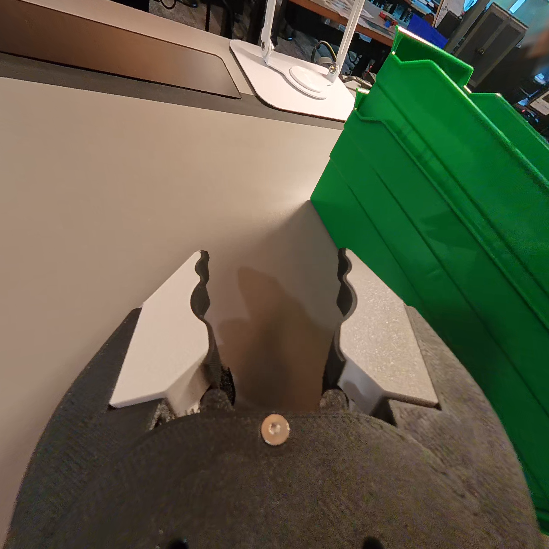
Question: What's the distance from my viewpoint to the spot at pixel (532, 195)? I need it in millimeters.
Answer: Close to 108 mm.

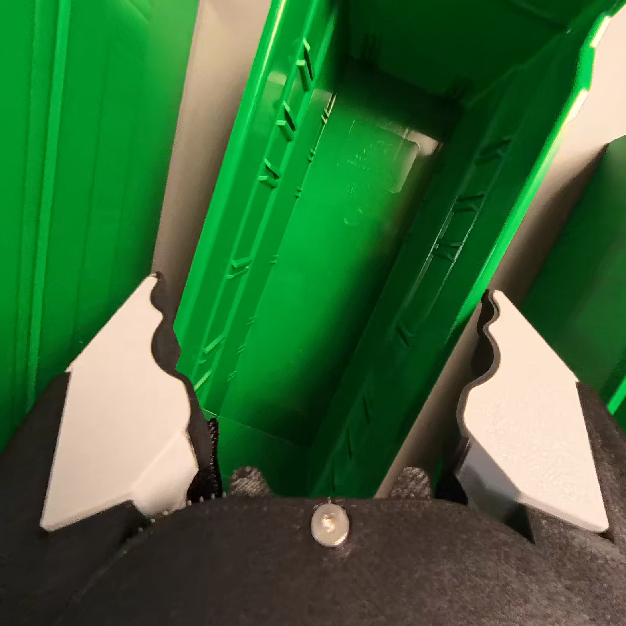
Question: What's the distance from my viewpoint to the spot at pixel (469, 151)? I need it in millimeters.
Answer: Close to 160 mm.

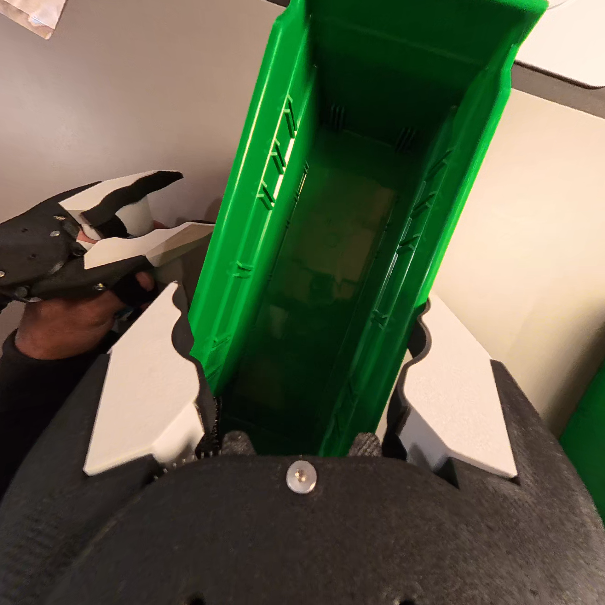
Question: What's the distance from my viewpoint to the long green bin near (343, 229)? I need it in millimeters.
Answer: Close to 202 mm.

